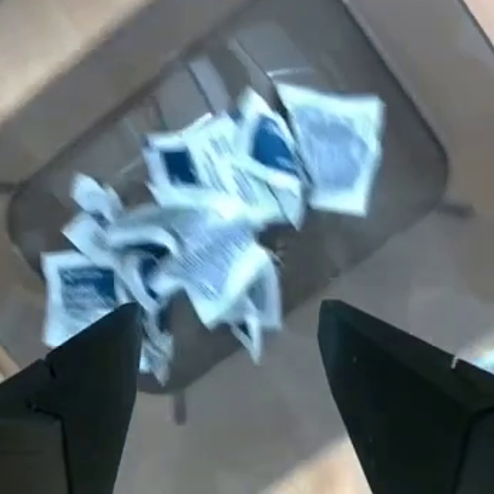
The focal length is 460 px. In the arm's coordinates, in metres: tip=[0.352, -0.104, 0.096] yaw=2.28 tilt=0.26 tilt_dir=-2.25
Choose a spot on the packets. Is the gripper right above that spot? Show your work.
Packets: at (211, 222)
Going straight down, the gripper lands at: (218, 267)
Error right in the picture ≈ -0.003 m
Error up in the picture ≈ 0.017 m
Picture right, in the arm's axes = (cos(yaw), sin(yaw)) = (cos(2.28), sin(2.28)) = (-0.651, 0.759)
Picture up, in the arm's axes = (-sin(yaw), cos(yaw)) = (-0.759, -0.651)
Move = error right × picture right + error up × picture up = -0.003 × (-0.651, 0.759) + 0.017 × (-0.759, -0.651) = (-0.011, -0.013) m
Goal = tip + move = (0.352, -0.104) + (-0.011, -0.013) = (0.341, -0.117) m
Length of the move = √((-0.011)² + (-0.013)²) = 0.017 m
Lined up (within 0.02 m)? 0.017 < 0.02, so yes
